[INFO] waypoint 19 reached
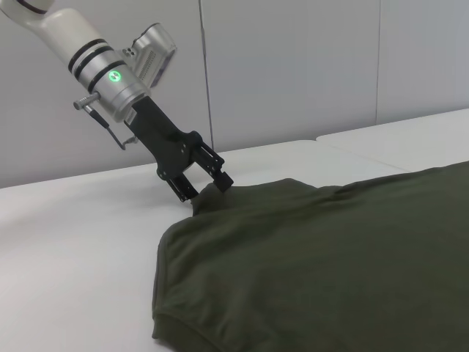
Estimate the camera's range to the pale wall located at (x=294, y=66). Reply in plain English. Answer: I'd estimate 89.3 centimeters.
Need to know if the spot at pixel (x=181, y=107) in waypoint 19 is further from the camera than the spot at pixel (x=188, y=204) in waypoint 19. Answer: yes
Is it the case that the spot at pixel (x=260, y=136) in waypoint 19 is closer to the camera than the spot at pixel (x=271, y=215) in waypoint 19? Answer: no
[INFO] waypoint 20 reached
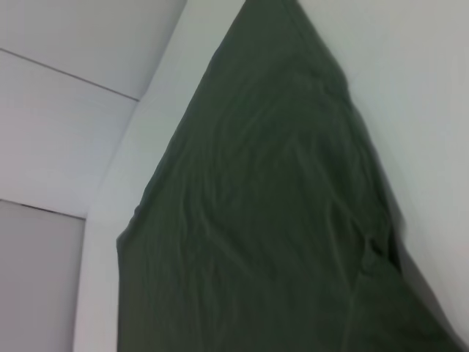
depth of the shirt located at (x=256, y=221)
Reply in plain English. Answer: I'd estimate 38.2 centimeters.
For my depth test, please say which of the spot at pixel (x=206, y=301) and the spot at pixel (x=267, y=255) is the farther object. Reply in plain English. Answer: The spot at pixel (x=206, y=301) is the farther one.
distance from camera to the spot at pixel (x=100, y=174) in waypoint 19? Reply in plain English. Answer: 77.0 centimeters or so.
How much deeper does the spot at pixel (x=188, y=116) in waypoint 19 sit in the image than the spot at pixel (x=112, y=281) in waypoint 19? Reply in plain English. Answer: Depth difference is 42.2 centimeters.
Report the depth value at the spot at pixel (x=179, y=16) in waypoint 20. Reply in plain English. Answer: Depth: 87.3 centimeters.
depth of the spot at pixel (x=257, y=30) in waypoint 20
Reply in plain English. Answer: The depth is 49.8 centimeters.
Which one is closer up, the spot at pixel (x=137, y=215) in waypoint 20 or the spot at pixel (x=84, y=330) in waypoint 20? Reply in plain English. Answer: It looks like the spot at pixel (x=137, y=215) in waypoint 20 is nearer.
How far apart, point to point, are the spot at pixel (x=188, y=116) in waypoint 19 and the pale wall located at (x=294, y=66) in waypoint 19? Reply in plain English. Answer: It's about 24.0 centimeters.
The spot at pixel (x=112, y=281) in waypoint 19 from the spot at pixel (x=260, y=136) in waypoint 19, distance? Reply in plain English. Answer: ~54.8 centimeters
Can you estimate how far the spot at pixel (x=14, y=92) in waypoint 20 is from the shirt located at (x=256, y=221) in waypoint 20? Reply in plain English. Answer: Somewhere around 75.7 centimeters.
